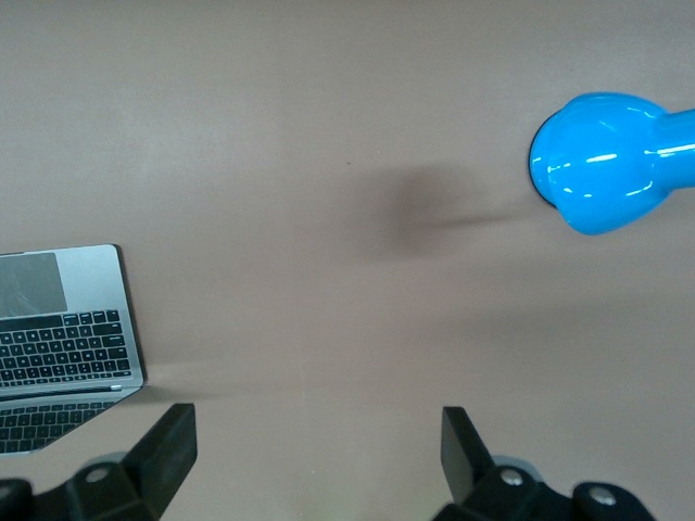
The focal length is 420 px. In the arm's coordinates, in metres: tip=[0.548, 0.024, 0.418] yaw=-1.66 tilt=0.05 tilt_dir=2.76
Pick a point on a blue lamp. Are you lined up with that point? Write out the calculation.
Blue lamp: at (611, 154)
Going straight down, the gripper lands at: (343, 256)
Offset right in the picture ≈ 0.215 m
Offset up in the picture ≈ 0.113 m
Picture right, in the arm's axes = (cos(yaw), sin(yaw)) = (cos(-1.66), sin(-1.66)) = (-0.089, -0.996)
Picture up, in the arm's axes = (-sin(yaw), cos(yaw)) = (0.996, -0.089)
Move = offset right × picture right + offset up × picture up = 0.215 × (-0.089, -0.996) + 0.113 × (0.996, -0.089) = (0.093, -0.224) m
Goal = tip + move = (0.548, 0.024) + (0.093, -0.224) = (0.641, -0.200) m
Distance to move = √(0.093² + (-0.224)²) = 0.243 m
Lined up (within 0.02 m)? 0.243 ≥ 0.02, so no
